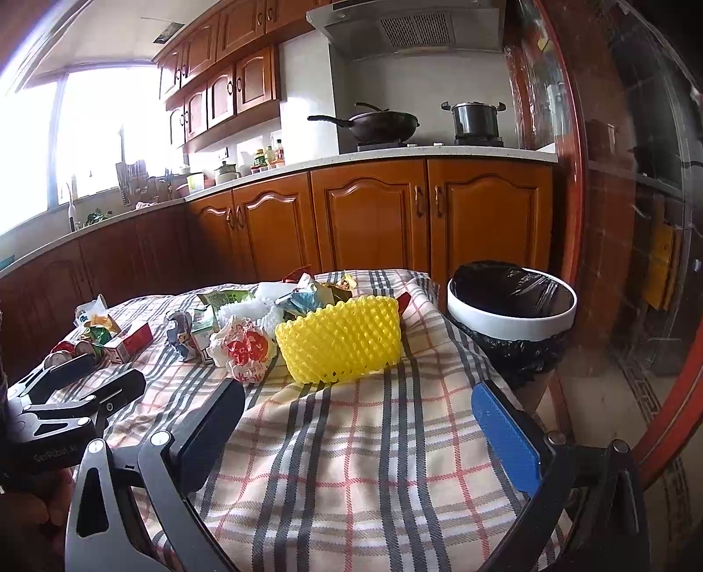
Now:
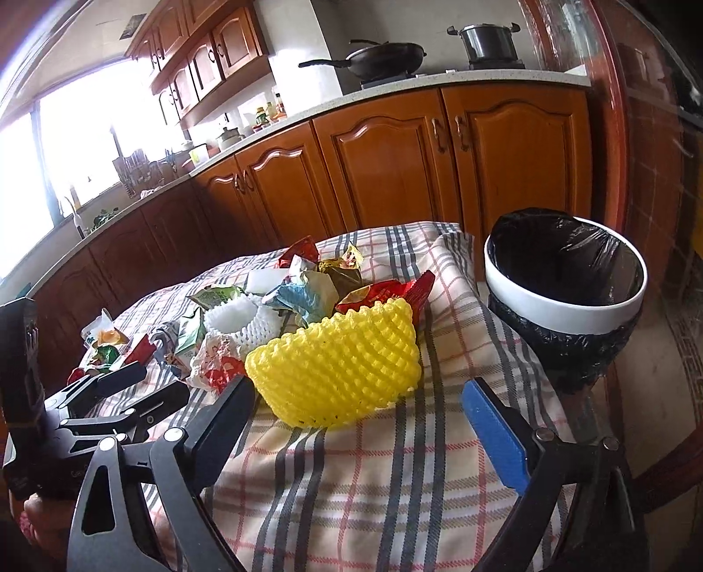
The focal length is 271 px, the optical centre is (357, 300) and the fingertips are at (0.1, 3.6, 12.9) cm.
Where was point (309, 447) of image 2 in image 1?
[319, 397]
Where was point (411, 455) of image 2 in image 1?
[397, 404]
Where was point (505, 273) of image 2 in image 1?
[462, 300]
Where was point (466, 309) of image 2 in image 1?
[433, 320]
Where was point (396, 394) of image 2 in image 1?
[385, 363]
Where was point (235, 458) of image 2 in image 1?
[249, 409]
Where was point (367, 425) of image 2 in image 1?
[363, 383]
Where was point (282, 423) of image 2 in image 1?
[291, 385]
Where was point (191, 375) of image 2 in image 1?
[212, 346]
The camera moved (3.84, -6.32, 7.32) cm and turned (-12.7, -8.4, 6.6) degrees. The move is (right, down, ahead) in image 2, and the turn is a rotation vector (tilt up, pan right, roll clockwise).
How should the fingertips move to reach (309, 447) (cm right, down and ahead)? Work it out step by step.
Same point in image 1: (319, 397)
Lens distortion: too large to triangulate
Estimated depth ~ 15.9 cm
Right of the camera ~ -3.1 cm
Down from the camera ~ 9.7 cm
From the fingertips = (right, down, depth) - fingertips = (-3.1, 9.7, 15.9) - (0.1, 3.6, 12.9) = (-3.2, 6.1, 3.0) cm
Is that point where the fingertips would close? no
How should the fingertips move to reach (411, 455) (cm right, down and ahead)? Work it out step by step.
Same point in image 1: (397, 404)
Lens distortion: too large to triangulate
Estimated depth ~ 14.5 cm
Right of the camera ~ 3.4 cm
Down from the camera ~ 9.5 cm
From the fingertips = (right, down, depth) - fingertips = (3.4, 9.5, 14.5) - (0.1, 3.6, 12.9) = (3.3, 5.9, 1.6) cm
Is that point where the fingertips would close? no
